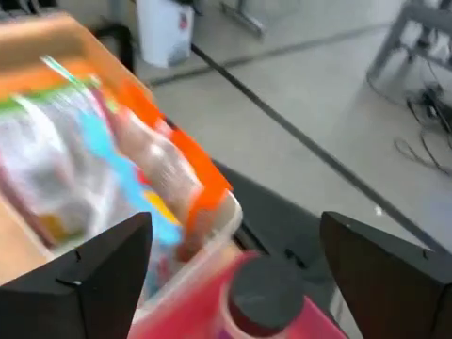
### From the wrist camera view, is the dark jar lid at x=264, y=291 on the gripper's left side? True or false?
false

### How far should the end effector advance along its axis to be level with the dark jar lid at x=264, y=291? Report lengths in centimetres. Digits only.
4.1

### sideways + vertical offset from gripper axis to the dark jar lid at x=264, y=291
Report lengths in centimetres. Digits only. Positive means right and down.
[2.3, 6.9]

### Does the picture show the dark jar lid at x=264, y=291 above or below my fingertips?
below

